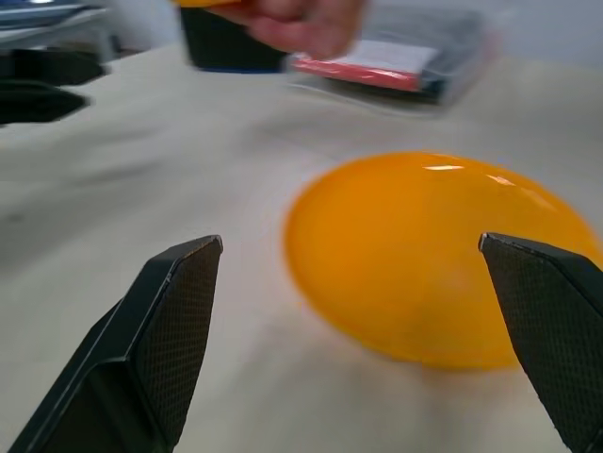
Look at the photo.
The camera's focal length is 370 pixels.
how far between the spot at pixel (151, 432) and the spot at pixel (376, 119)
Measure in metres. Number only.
0.431
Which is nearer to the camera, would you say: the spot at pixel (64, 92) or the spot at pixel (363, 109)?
spot at pixel (64, 92)
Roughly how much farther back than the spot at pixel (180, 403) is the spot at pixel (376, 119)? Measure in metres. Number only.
0.372
